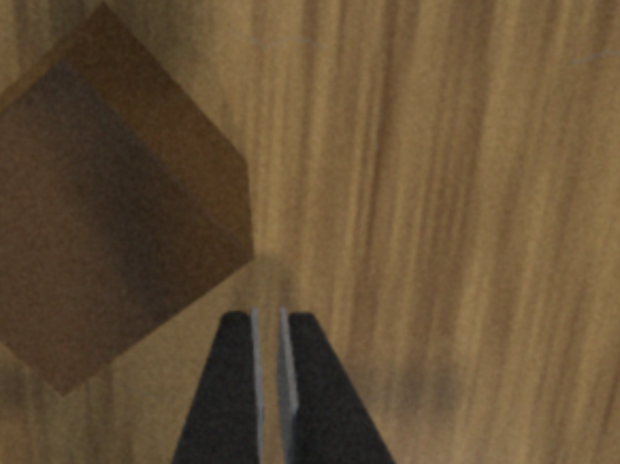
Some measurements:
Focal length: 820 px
How far does the block at <79, 207> lie from the point of view of this shot (mm)?
Answer: Depth: 131 millimetres.
Can you estimate how far the spot at <39, 3> is from the spot at <275, 64> (mm)?
Answer: Straight line: 50 millimetres.
What distance separates the spot at <510, 435> from the camera (mm)?
Answer: 220 millimetres or so.
the spot at <39, 3> vs the spot at <497, 365>, which is further away
Answer: The spot at <497, 365>, I'd say.
